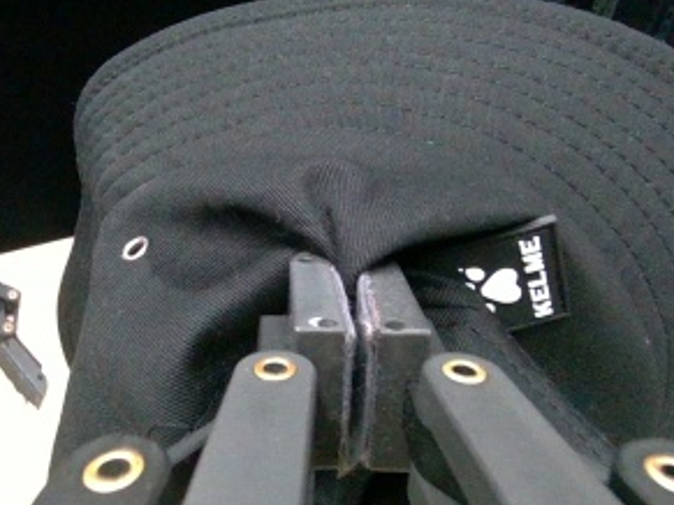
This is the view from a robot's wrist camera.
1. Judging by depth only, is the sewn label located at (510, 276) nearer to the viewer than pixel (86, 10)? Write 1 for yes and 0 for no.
1
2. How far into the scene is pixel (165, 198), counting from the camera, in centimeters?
11.5 cm.
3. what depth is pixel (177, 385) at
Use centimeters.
8.6 cm.
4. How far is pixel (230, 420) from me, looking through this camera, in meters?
0.060 m.
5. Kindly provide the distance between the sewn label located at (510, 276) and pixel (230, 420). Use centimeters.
7.1 cm.
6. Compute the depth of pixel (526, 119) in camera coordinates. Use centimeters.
14.7 cm.
